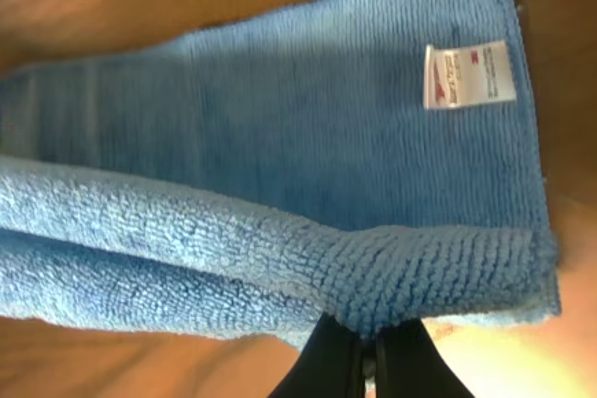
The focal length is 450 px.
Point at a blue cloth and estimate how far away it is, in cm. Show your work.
Position in the image: (207, 129)
Endpoints: (203, 31), (251, 333)
Span in the image = sqrt((251 - 203)**2 + (333 - 31)**2) = 306 px
True span ~ 13.4 cm
Distance = focal length * true span / span in the image = 450 * 13.4 / 306 = 19.7 cm
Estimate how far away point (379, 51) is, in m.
0.172
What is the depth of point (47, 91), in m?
0.246
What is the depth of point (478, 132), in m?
0.156
